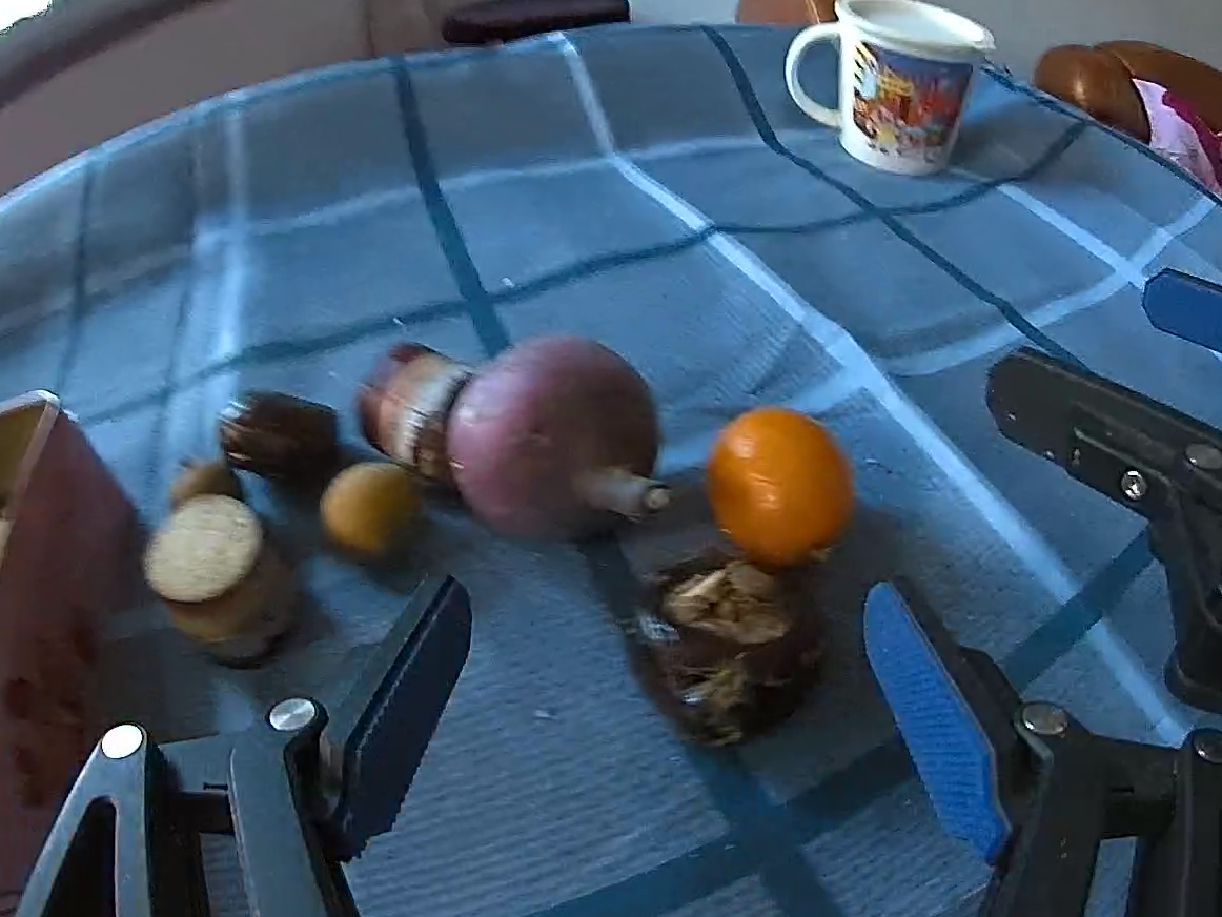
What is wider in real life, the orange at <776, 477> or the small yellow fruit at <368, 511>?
the orange
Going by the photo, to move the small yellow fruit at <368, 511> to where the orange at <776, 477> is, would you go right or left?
right
